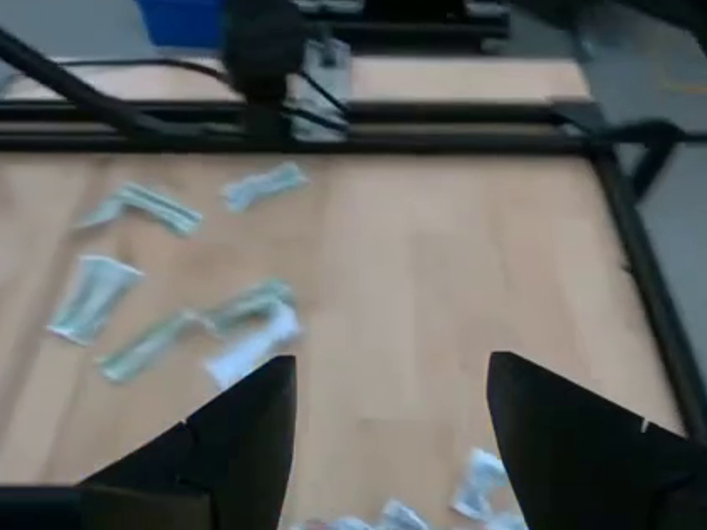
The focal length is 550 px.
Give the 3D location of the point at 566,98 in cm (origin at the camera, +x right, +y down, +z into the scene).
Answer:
(25.0, -19.6, 65.1)

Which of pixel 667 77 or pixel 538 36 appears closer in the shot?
pixel 667 77

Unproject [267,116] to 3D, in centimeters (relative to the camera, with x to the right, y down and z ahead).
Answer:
(-9.4, -16.1, 59.3)

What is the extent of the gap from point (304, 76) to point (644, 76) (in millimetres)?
2016

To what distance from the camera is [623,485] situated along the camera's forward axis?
6.3cm

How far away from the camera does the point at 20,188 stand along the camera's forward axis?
58.2cm

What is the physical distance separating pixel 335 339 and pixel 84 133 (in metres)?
0.390

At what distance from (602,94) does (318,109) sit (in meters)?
1.809

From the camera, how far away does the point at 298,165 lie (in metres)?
0.608

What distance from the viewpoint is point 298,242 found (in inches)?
21.24

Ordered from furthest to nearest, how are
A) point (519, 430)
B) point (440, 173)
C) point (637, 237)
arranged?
point (440, 173), point (637, 237), point (519, 430)

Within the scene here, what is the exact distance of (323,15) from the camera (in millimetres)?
2116

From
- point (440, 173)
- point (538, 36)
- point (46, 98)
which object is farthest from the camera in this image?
point (538, 36)

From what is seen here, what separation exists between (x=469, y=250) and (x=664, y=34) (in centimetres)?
239.3

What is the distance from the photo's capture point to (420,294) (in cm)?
50.3

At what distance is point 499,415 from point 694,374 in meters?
0.422

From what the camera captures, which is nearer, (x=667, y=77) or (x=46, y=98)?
(x=46, y=98)

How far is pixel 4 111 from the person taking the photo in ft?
2.070

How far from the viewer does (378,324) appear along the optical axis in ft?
1.584

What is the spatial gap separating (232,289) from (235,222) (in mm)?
85

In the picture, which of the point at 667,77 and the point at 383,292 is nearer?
the point at 383,292

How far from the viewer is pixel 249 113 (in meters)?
0.591

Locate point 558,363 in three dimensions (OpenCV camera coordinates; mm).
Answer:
(173, 83, 461)
